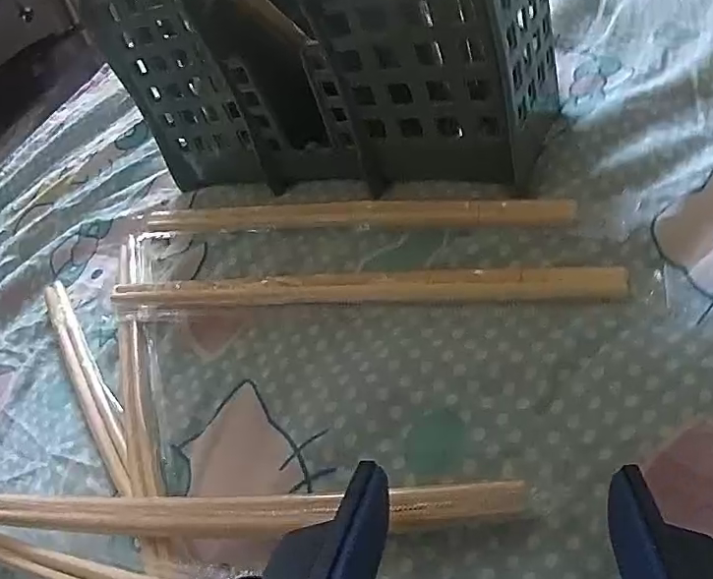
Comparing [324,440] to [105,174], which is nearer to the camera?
[324,440]

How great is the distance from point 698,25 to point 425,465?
0.253 metres

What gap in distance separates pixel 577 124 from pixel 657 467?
0.142 m

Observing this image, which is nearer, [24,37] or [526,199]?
[526,199]

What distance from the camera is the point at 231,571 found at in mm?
141

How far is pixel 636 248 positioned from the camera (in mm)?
165

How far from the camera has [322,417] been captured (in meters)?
0.165

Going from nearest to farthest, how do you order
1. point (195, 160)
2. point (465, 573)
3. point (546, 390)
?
point (465, 573)
point (546, 390)
point (195, 160)

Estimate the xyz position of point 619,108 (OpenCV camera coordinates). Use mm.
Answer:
(99, -73, 212)

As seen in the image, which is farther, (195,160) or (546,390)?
(195,160)

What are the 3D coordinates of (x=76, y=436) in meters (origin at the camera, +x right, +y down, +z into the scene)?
(-0.106, 0.051, 0.201)

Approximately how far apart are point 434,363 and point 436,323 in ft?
0.046

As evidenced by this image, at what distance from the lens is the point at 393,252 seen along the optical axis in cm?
20.1

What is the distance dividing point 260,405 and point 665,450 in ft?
0.373

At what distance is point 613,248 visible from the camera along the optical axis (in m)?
0.168

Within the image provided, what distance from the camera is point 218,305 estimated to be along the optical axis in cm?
21.5

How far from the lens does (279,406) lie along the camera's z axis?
17.4cm

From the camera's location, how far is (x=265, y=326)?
19.9 cm

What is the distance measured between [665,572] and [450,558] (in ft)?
0.198

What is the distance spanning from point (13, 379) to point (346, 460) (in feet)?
0.587

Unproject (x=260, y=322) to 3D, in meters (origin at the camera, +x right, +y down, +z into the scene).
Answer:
(-0.032, 0.011, 0.201)

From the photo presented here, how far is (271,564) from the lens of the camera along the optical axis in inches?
3.46

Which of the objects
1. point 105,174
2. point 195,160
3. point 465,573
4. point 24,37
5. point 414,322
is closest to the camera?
point 465,573
